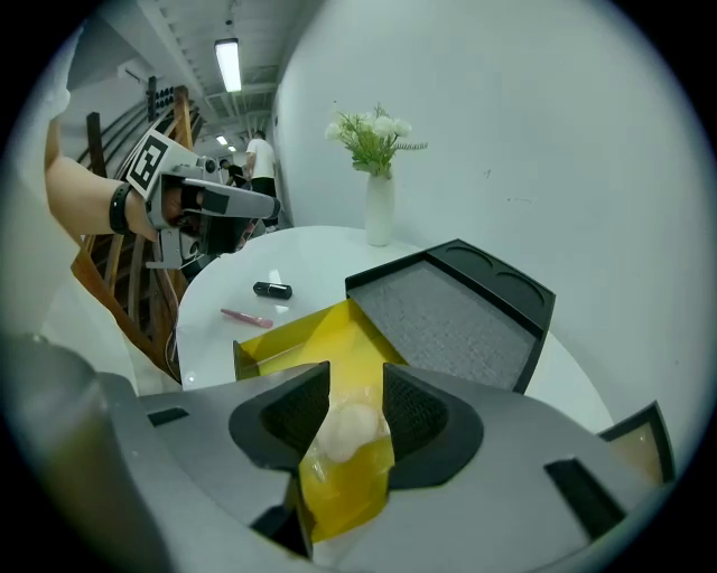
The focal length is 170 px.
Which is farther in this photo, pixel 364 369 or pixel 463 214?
pixel 463 214

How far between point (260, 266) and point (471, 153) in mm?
533

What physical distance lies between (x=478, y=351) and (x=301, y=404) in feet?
0.519

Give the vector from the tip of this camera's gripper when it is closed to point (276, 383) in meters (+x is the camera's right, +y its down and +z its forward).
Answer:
(-0.034, -0.003, -0.033)

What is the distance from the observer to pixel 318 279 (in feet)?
1.094

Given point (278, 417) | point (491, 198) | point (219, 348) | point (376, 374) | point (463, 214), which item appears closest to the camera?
point (278, 417)

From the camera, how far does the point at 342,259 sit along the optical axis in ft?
1.294

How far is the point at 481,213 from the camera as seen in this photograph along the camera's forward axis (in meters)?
0.293

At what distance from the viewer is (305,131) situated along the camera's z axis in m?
1.010

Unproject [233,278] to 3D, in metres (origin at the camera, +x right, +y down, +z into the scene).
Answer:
(-0.286, -0.014, 0.339)

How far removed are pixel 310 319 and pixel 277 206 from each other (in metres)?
0.135

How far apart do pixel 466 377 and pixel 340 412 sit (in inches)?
5.02

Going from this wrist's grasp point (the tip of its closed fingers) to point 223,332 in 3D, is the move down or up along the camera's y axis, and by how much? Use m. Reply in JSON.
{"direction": "down", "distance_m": 0.026}

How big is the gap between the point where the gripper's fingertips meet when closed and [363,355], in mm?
101

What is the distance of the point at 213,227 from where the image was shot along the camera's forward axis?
6.55 inches

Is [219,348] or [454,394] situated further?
[219,348]

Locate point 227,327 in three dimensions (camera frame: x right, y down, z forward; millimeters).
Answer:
(-214, 72, 235)

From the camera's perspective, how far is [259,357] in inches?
7.26

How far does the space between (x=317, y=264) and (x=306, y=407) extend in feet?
1.055

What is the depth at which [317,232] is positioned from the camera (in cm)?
52.7

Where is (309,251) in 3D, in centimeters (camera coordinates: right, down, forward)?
(-12.5, -8.6, 42.7)

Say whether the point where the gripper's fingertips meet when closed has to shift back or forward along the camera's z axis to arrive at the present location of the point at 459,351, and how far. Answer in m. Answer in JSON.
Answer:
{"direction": "forward", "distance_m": 0.032}

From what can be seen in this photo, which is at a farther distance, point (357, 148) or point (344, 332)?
point (357, 148)

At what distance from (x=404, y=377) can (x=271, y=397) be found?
0.230 ft

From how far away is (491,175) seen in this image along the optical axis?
0.801 ft

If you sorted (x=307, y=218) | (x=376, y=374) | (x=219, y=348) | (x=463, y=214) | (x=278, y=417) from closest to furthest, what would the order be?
(x=278, y=417) → (x=376, y=374) → (x=219, y=348) → (x=463, y=214) → (x=307, y=218)

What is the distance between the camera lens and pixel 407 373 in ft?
0.303
